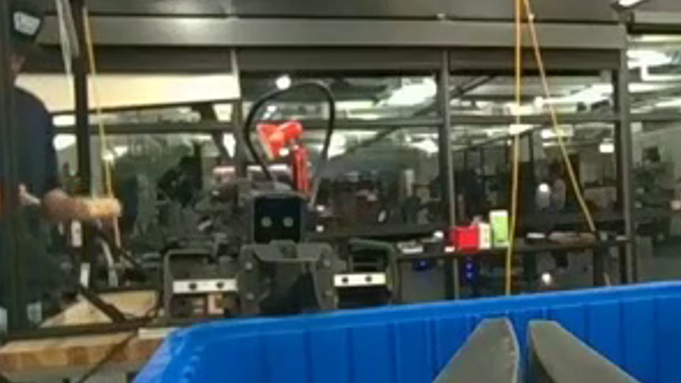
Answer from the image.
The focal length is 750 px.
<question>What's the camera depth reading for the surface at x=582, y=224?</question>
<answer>17.6 feet</answer>
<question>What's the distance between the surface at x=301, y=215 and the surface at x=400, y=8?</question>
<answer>17.1 feet</answer>
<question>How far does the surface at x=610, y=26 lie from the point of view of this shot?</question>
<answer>18.5 feet</answer>
